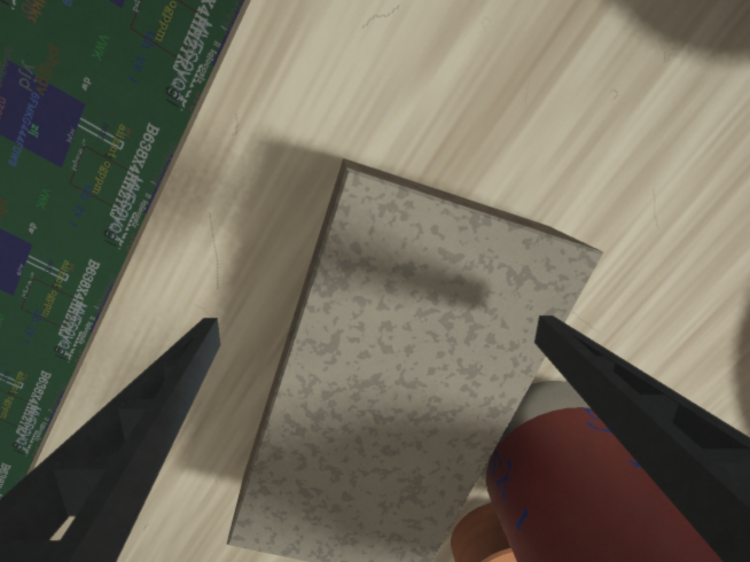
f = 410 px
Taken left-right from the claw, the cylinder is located 0.046 meters right.
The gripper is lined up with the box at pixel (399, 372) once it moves 0.008 meters right and 0.020 meters down.
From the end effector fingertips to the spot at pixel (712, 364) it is 0.138 meters.
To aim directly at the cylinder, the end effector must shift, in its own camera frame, down.
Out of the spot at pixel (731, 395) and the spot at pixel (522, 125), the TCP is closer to the spot at pixel (522, 125).
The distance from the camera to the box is 0.114 meters.
